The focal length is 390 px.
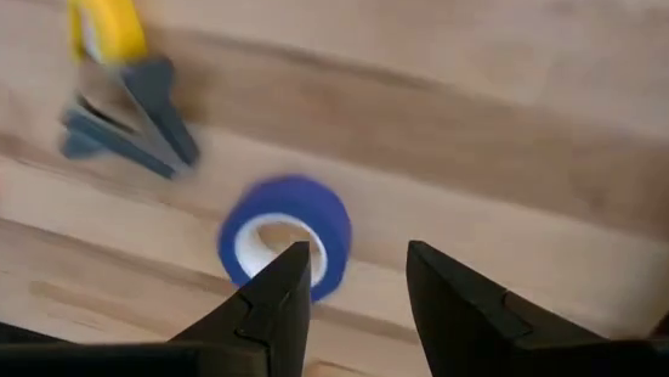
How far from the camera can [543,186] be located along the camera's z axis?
7.04 inches

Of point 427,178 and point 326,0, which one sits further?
point 427,178

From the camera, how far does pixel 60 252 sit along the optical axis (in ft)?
0.809

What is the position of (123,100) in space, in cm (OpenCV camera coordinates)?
(-10.4, -4.3, 19.1)

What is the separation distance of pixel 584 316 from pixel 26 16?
31.4 centimetres

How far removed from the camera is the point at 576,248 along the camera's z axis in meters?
0.191

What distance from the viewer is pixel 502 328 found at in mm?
62

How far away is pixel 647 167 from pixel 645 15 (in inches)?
2.46

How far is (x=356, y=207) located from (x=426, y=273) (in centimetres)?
11.0

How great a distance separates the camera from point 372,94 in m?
0.171

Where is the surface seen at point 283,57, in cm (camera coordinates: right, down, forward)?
(-2.2, -5.6, 17.0)

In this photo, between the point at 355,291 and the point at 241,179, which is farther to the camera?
the point at 355,291

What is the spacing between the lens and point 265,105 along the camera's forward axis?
0.181 metres

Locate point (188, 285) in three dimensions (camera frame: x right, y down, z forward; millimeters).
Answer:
(-91, 60, 242)

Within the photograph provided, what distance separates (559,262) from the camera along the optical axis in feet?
0.640

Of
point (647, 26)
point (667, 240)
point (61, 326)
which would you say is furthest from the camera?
point (61, 326)

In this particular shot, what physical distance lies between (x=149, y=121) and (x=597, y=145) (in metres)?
0.191

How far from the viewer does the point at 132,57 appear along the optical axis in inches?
6.43

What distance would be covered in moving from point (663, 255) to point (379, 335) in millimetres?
148

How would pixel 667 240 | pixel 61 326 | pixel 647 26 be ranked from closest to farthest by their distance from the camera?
pixel 647 26 < pixel 667 240 < pixel 61 326

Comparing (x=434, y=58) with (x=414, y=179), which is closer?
(x=434, y=58)

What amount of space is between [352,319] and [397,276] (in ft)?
0.140

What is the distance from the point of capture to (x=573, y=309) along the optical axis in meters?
0.207
